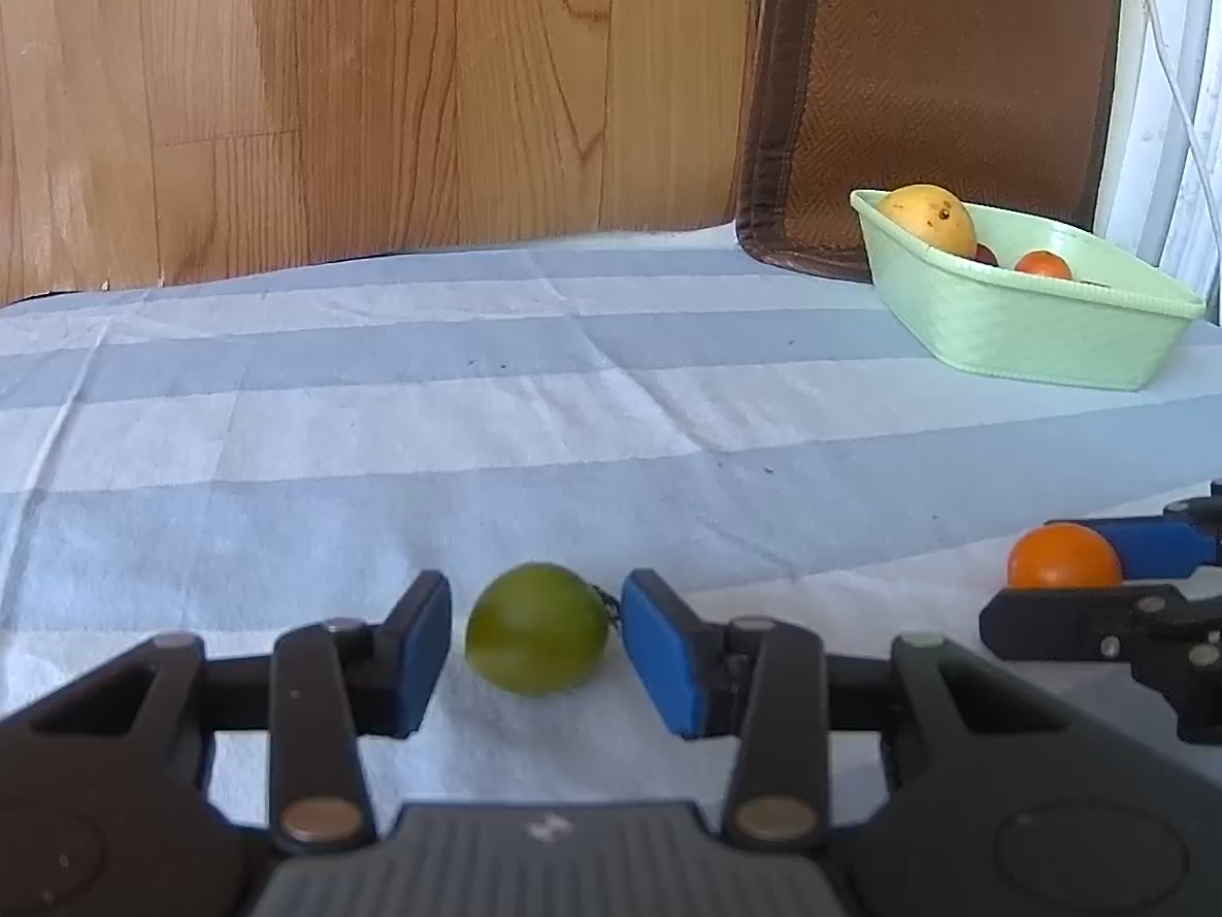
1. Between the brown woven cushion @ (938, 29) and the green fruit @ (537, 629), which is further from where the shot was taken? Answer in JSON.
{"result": "brown woven cushion"}
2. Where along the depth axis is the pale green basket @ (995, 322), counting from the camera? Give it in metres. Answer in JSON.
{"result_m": 0.297}
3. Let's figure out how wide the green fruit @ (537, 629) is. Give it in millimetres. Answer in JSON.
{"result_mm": 29}
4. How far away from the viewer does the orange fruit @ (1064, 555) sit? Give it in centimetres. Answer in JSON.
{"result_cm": 17.1}
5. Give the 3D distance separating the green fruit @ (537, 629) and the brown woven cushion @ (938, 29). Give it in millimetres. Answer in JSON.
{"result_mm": 500}
